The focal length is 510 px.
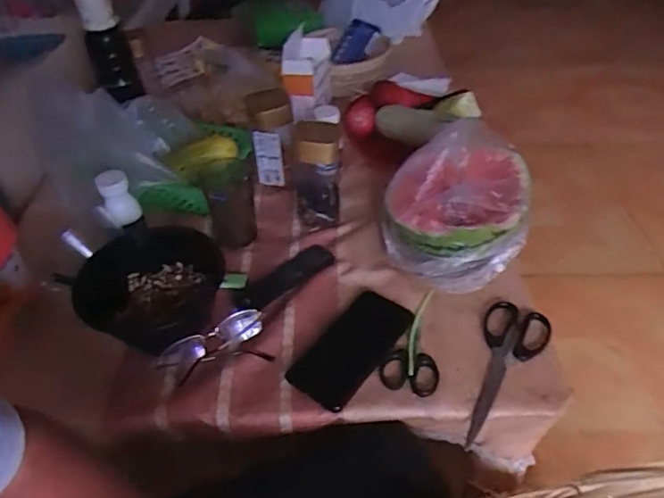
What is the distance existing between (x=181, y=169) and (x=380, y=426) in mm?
461

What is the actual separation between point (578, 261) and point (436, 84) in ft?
1.723

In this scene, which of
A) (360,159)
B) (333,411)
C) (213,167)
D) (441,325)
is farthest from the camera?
(360,159)

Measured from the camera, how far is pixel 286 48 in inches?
31.30

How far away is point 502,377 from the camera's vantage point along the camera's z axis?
0.570 metres

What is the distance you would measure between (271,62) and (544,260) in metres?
0.754

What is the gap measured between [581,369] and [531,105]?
42.07 inches

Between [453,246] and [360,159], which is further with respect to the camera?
[360,159]

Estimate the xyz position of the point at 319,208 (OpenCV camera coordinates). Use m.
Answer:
(-0.019, -0.059, 0.746)

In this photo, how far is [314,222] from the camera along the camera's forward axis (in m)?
0.753

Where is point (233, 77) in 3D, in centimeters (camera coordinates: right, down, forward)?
(-20.7, -36.1, 107.6)

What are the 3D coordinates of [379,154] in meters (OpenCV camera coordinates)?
(0.077, -0.152, 0.828)

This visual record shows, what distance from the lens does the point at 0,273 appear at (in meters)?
0.580

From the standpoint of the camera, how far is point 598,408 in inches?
41.72

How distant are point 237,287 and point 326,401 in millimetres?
205

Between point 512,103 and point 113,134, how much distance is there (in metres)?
1.398

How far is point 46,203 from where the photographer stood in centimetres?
77.3

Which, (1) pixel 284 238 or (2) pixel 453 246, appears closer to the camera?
(2) pixel 453 246

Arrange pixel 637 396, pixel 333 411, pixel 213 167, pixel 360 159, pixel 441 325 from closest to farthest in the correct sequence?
pixel 333 411 → pixel 441 325 → pixel 213 167 → pixel 360 159 → pixel 637 396

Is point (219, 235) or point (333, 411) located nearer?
point (333, 411)

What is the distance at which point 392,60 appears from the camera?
1.019 meters

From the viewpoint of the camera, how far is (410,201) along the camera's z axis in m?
0.627

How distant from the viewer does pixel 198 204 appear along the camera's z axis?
78.4cm
